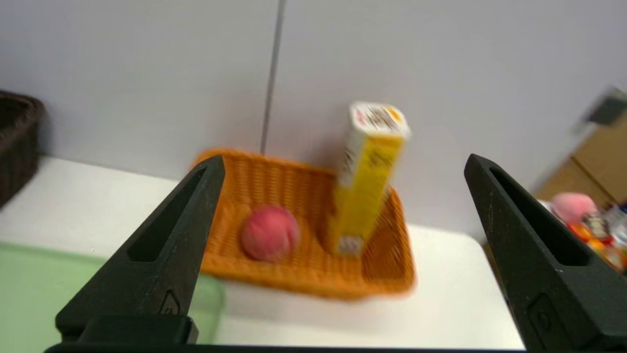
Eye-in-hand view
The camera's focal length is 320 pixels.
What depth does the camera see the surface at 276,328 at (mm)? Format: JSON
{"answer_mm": 385}
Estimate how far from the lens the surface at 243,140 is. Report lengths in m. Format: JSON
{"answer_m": 0.472}
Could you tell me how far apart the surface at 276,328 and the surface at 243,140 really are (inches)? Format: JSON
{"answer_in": 10.2}
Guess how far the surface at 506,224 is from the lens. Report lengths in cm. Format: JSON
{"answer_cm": 9.9}
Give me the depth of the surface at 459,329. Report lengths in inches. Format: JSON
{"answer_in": 17.2}
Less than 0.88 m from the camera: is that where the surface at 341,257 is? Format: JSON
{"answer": true}
